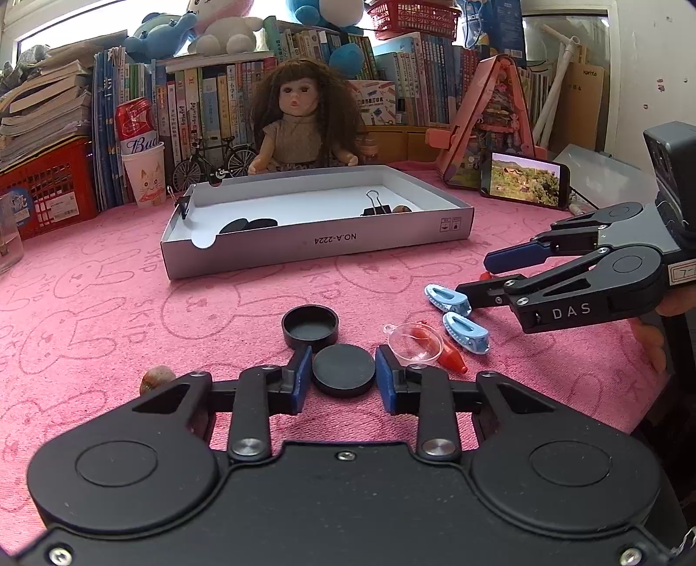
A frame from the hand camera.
Operator: Given the spot at pixel column 557, row 231 and the spot at pixel column 260, row 252, return the one closer to the camera.
Robot: I'd say the spot at pixel column 557, row 231.
Operator: Given the flat disc cap at pixel column 344, row 370 and the spot at pixel column 500, row 128, return the one closer to the camera.
Robot: I'd say the flat disc cap at pixel column 344, row 370.
Operator: Given the spot at pixel column 285, row 311 and the spot at pixel column 490, row 13, return the one closer to the camera.
Robot: I'd say the spot at pixel column 285, row 311.
Operator: Given the spot at pixel column 329, row 81 and the spot at pixel column 581, row 110, return the one closer to the camera.
Robot: I'd say the spot at pixel column 329, row 81.
Operator: I want to know how far the spot at pixel column 581, row 110 is from the flat disc cap at pixel column 344, row 370.
Robot: Roughly 900 millimeters.
Operator: Kindly provide the distance between the spot at pixel column 490, row 13 and the spot at pixel column 260, row 252.
Robot: Straight line: 868 millimeters.
Operator: From the spot at pixel column 285, row 311, how far is the spot at pixel column 500, row 128?
Robot: roughly 496 millimeters
